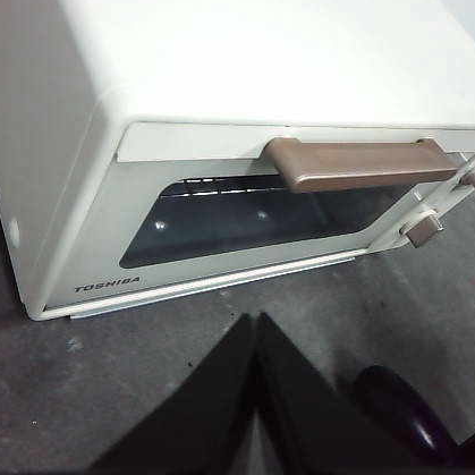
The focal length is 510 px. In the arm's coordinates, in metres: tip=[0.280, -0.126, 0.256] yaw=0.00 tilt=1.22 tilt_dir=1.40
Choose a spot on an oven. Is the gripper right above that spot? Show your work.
Oven: pixel (226, 79)
Spot straight below the gripper: below the picture
Offset right in the picture ≈ -0.008 m
Offset up in the picture ≈ 0.138 m
Picture right, in the arm's axes = (cos(yaw), sin(yaw)) = (cos(0.00), sin(0.00)) = (1.000, 0.000)
Picture up, in the arm's axes = (-sin(yaw), cos(yaw)) = (0.000, 1.000)
Move = offset right · picture right + offset up · picture up = -0.008 · (1.000, 0.000) + 0.138 · (0.000, 1.000) = (-0.008, 0.138) m
Target = tip + move = (0.280, -0.126) + (-0.008, 0.138) = (0.272, 0.012) m
Length of the move = √((-0.008)² + 0.138²) = 0.138 m
Lined up (within 0.02 m)? 0.138 ≥ 0.02, so no
